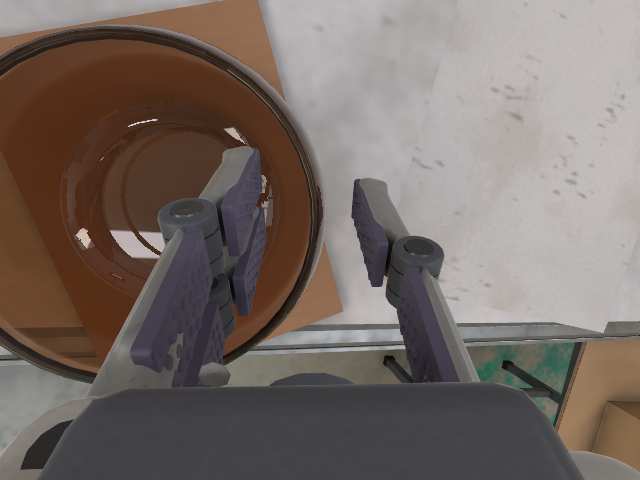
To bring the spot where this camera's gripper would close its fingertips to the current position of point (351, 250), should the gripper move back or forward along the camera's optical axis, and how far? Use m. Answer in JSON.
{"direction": "forward", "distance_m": 0.104}

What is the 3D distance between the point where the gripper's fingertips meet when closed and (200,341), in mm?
62

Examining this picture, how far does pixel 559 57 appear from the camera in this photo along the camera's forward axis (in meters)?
0.255

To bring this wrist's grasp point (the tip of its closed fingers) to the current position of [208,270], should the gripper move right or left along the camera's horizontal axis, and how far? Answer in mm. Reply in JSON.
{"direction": "left", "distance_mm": 25}

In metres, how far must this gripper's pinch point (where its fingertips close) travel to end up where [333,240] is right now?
0.101

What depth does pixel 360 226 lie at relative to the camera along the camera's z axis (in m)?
0.128

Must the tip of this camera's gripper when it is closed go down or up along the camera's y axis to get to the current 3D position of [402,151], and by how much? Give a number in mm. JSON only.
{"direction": "up", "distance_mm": 53}

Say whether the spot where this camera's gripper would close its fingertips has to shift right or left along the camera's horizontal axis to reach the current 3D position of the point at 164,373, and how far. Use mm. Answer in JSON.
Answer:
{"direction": "left", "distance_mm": 22}

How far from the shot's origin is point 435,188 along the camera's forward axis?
0.245 meters

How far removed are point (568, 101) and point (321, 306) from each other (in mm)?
245

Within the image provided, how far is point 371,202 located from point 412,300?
4.7 cm

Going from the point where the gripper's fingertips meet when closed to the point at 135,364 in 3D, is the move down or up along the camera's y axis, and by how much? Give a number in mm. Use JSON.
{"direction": "down", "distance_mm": 28}

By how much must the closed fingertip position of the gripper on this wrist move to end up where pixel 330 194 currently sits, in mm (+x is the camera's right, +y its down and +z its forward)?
(11, -22, 94)

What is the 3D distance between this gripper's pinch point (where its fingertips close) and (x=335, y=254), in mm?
104

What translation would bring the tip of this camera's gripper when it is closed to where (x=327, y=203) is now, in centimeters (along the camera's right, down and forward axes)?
(0.9, -1.6, 9.5)

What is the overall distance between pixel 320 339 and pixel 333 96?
0.163 metres

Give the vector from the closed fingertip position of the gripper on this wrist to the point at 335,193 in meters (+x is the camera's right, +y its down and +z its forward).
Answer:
(0.015, -0.023, 0.095)

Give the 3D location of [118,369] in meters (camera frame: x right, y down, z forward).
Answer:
(-0.033, 0.021, 0.056)

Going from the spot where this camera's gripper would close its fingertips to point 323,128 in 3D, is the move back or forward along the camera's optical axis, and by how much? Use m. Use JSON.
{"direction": "forward", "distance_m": 0.086}

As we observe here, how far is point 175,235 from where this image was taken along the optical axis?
0.270 ft
